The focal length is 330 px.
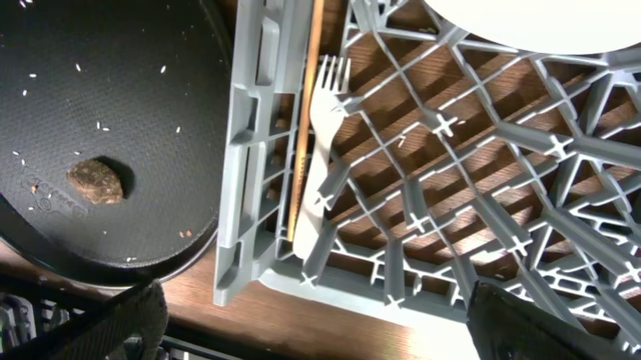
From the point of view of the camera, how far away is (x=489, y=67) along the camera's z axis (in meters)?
0.229

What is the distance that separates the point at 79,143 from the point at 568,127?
42.7cm

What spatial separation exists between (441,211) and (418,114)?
0.082 metres

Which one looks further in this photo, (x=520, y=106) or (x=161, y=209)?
(x=161, y=209)

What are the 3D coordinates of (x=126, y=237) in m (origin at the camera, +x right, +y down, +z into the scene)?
(-0.201, 0.061, 0.340)

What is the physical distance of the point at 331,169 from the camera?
260 millimetres

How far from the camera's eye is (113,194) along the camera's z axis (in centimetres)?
31.2

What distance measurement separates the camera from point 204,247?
0.988ft

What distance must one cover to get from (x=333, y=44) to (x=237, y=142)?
0.117 m

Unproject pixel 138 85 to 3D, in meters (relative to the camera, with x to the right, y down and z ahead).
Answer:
(-0.162, -0.085, 0.293)

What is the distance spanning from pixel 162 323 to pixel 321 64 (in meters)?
0.200

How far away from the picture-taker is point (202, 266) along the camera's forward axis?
33.5cm

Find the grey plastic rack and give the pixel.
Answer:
(250, 150)

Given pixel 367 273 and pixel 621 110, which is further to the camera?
pixel 367 273

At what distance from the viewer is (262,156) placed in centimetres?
21.6

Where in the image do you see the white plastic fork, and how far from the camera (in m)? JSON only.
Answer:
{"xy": [326, 140], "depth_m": 0.241}

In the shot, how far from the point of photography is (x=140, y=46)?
0.283 m

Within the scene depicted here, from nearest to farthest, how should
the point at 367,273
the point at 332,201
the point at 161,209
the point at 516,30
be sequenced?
the point at 516,30, the point at 332,201, the point at 367,273, the point at 161,209

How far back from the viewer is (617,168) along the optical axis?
0.223 m
